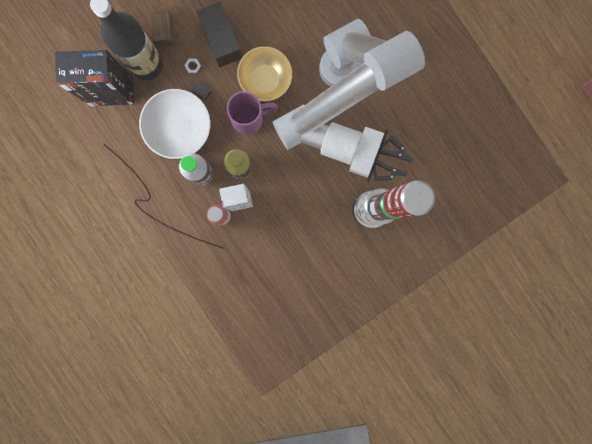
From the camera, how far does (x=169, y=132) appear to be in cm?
113.2

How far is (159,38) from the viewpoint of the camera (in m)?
1.10

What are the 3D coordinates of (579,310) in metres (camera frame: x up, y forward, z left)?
(-0.334, 1.845, -1.071)

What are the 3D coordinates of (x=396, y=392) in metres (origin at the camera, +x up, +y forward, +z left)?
(-0.630, 1.814, -0.373)

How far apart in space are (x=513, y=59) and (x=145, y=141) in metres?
1.45

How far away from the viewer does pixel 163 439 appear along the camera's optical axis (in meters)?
1.78

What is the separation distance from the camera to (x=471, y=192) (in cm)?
116.2

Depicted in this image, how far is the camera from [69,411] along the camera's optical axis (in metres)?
1.77

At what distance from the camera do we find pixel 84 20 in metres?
1.13

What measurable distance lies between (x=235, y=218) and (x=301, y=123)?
0.915ft

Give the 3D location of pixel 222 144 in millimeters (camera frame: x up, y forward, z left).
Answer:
(179, 1140, 171)

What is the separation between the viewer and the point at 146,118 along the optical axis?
3.621 ft

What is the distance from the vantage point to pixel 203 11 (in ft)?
3.55

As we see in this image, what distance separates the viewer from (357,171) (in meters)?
1.03

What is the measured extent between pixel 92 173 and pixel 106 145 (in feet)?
2.36

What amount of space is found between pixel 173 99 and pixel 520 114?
0.82m

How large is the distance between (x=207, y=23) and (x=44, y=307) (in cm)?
123.4

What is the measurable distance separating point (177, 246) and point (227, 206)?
0.25 m
